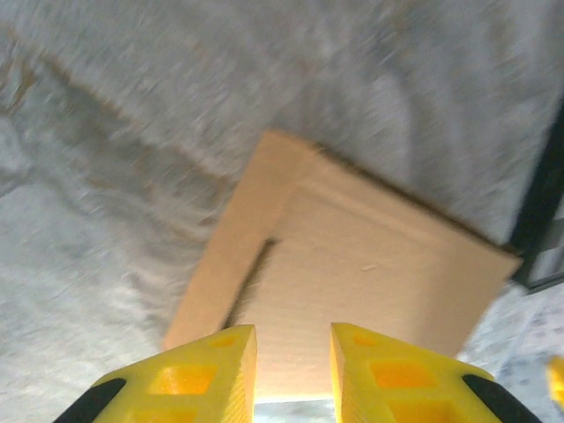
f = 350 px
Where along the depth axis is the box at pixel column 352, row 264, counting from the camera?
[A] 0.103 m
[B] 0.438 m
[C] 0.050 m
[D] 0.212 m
D
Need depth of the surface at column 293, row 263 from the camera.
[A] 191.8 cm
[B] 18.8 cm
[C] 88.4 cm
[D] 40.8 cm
B
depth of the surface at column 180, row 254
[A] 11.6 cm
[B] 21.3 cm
B
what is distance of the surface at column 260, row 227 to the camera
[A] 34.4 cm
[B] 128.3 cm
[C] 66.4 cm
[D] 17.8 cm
D
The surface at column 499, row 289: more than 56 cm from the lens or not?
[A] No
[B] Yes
A
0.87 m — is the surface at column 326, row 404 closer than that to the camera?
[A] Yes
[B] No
A
